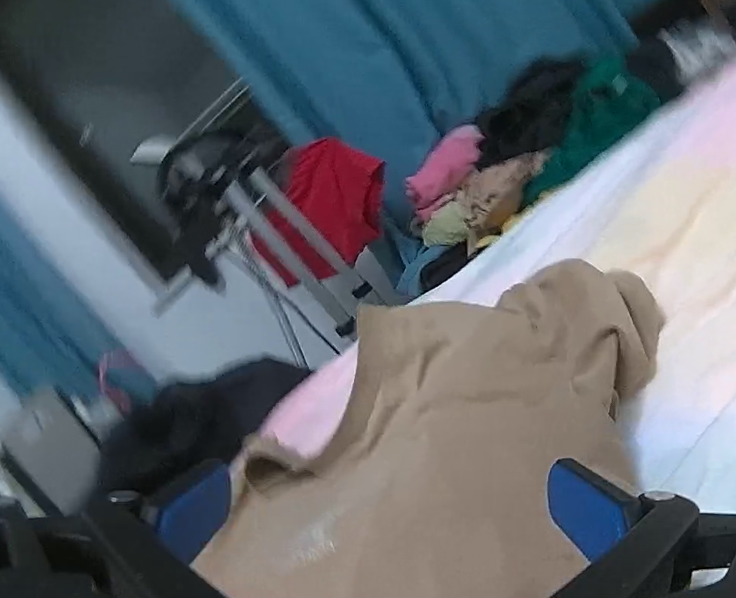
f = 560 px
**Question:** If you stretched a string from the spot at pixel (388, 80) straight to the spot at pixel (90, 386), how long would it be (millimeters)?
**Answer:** 1475

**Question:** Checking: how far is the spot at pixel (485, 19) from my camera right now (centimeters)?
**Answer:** 139.9

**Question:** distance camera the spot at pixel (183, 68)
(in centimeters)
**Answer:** 171.4

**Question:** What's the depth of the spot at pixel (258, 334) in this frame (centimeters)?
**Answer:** 190.2

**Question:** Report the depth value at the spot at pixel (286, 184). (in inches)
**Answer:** 50.6

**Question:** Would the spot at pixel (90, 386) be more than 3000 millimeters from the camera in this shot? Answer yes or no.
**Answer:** No

